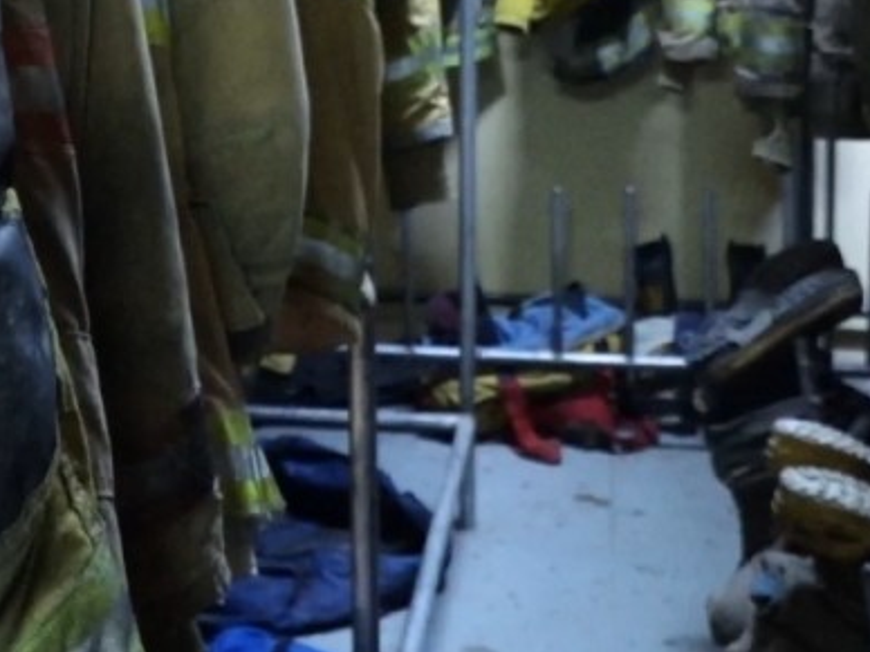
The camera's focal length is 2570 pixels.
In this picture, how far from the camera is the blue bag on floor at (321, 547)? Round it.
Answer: 139 inches.
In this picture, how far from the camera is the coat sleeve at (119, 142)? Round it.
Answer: 80 inches.
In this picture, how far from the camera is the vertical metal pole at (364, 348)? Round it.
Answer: 113 inches.
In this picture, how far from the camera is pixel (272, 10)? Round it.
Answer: 89 inches.
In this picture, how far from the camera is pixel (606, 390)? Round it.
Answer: 165 inches.
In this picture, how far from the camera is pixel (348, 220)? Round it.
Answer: 103 inches.
